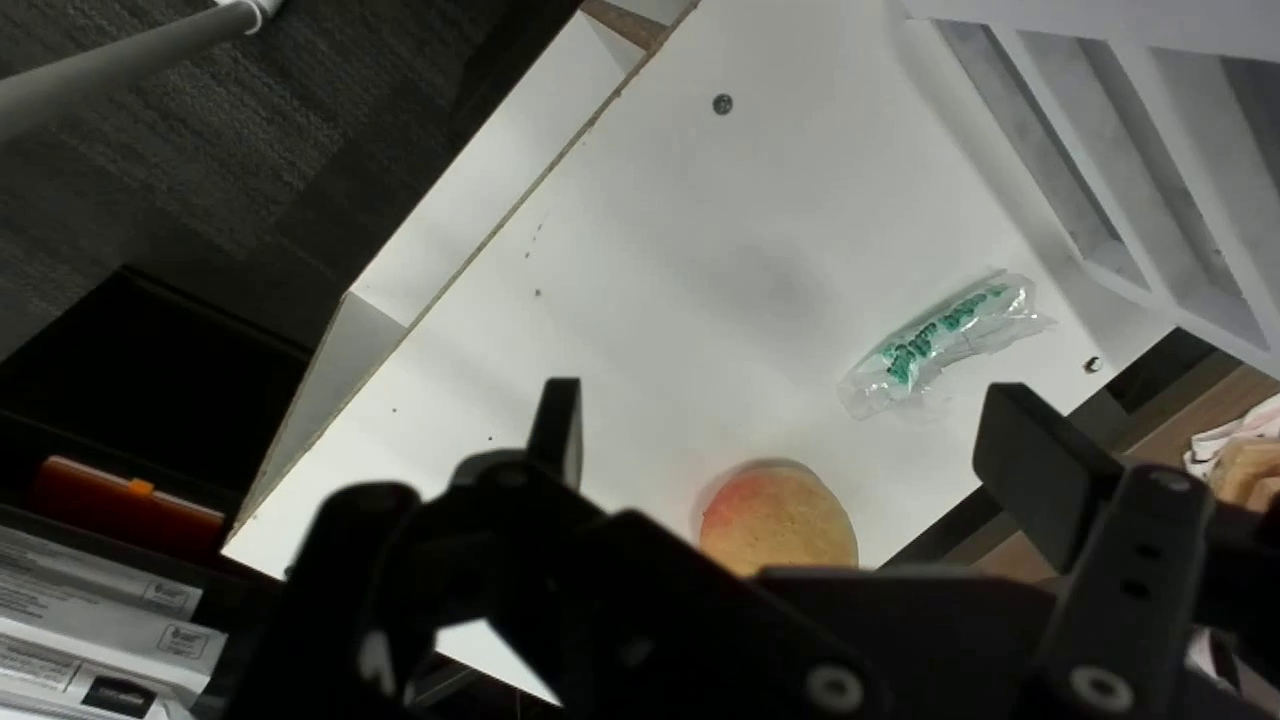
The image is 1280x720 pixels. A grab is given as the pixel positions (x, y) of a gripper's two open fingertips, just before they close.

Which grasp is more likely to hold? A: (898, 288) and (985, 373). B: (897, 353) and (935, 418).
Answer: A

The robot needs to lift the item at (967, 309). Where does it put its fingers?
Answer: [[918, 297], [966, 364]]

